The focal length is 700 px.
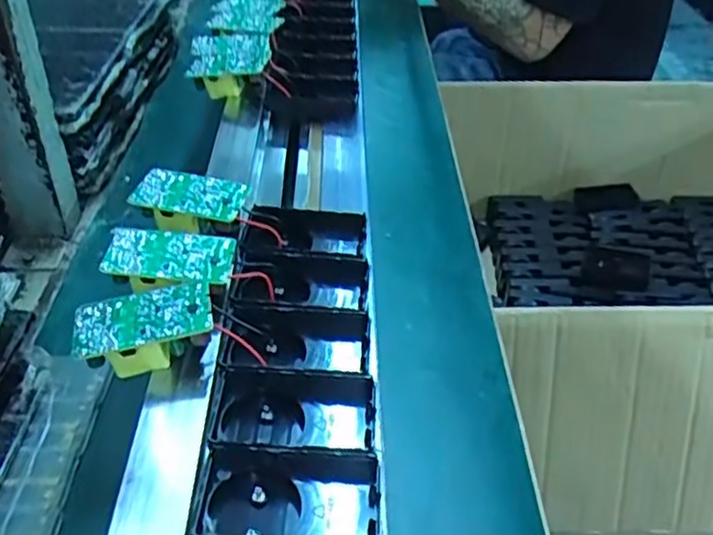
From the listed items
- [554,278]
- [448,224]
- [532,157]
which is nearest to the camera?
[448,224]

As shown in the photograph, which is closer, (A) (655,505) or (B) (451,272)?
(B) (451,272)

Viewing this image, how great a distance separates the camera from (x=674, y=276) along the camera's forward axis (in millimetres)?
805

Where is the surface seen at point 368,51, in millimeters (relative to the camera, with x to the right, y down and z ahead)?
(14, -241, 782)

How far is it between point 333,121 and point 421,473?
0.283 metres

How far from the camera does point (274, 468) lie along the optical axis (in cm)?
29.5

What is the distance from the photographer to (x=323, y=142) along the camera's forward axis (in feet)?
1.752

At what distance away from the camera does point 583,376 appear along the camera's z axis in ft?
1.737

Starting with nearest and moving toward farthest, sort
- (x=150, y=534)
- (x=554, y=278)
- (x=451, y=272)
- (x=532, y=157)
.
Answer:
(x=150, y=534) < (x=451, y=272) < (x=554, y=278) < (x=532, y=157)

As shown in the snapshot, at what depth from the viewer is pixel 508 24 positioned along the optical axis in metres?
0.945

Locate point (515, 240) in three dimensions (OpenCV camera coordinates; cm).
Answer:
(19.6, -3.3, 86.3)

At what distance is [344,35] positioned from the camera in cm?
65.0

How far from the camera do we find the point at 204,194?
0.410 m

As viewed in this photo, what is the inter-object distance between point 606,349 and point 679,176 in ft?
1.715

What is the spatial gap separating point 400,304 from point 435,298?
0.030 m

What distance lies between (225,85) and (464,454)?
1.101 feet

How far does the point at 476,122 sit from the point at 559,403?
46.4 cm

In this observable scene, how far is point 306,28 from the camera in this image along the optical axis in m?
0.656

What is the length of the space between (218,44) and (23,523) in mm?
403

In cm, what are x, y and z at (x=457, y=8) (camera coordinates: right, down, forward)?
(13.6, -34.9, 94.6)

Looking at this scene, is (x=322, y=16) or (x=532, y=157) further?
(x=532, y=157)

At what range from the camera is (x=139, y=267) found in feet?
1.165

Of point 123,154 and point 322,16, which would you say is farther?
point 322,16
